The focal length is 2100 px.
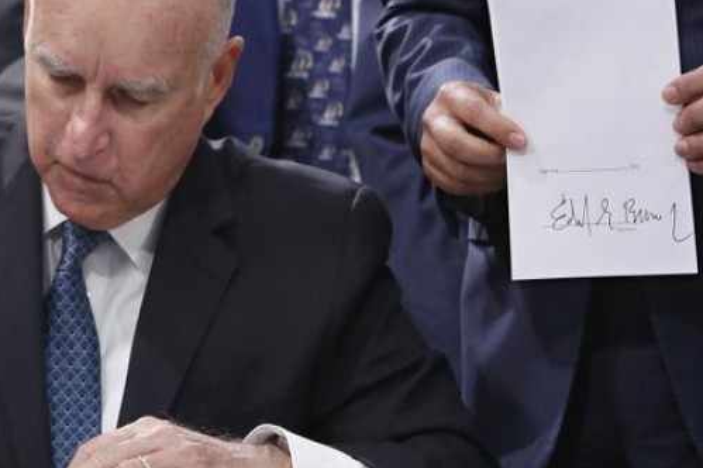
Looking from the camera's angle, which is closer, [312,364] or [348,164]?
[312,364]

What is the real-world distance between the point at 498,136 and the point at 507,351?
12.9 inches

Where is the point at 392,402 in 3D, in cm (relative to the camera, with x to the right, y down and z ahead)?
(5, 21, 256)

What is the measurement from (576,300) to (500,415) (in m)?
0.20

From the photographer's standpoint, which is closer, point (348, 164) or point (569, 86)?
point (569, 86)

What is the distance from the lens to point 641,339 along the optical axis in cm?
266

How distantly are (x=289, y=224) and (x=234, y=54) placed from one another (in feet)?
0.75

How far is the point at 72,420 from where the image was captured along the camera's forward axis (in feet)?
8.16

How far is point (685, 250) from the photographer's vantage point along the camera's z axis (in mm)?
2563

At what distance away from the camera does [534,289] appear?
2712 millimetres

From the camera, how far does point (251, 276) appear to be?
103 inches

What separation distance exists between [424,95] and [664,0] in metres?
0.36

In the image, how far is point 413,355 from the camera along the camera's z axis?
2.60 meters

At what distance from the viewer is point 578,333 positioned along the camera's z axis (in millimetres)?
2667

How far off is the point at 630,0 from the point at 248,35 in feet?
4.16

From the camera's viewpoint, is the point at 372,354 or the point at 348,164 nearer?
the point at 372,354

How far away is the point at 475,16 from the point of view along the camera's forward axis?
9.53 ft

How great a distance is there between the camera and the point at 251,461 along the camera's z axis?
221 cm

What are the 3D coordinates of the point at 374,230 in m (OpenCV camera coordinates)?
(0.03, 0.00, 2.70)

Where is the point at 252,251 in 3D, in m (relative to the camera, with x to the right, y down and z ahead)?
(-0.12, 0.02, 2.64)

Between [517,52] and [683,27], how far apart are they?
230 millimetres
